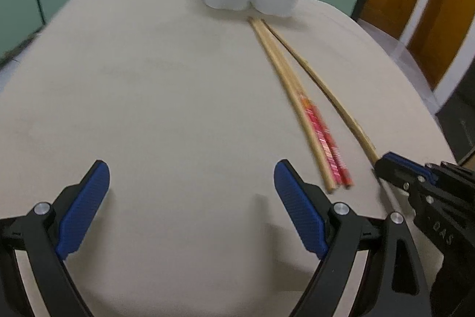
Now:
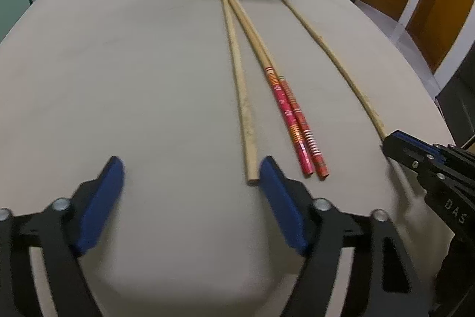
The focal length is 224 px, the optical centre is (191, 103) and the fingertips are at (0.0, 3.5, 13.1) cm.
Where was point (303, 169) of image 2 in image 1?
[332, 180]
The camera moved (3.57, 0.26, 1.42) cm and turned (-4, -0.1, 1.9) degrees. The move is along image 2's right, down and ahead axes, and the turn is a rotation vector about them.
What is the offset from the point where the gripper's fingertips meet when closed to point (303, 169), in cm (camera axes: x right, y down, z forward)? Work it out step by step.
Same point in image 1: (332, 180)
Lens distortion: too large to triangulate
Depth: about 12.1 cm
Right of the camera: about 6.8 cm
Down from the camera: about 4.0 cm
Offset = (right, down, depth) - fingertips = (6.8, 4.0, 12.1) - (0.0, 3.5, 13.1) = (6.8, 0.5, -1.0) cm
Between the fingers? no
